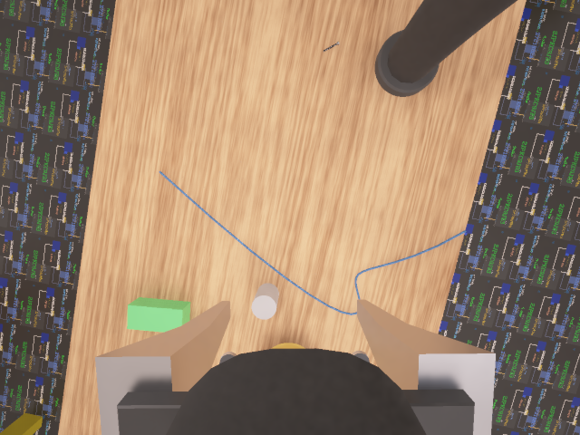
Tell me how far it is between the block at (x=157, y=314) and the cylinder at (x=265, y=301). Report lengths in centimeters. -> It comes to 17.9 cm.
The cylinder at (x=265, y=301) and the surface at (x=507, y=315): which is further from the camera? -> The more distant is the surface at (x=507, y=315).
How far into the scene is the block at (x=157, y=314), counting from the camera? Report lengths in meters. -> That's 0.437 m.
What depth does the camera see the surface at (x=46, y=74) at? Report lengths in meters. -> 1.251 m.
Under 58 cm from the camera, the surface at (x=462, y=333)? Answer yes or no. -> no
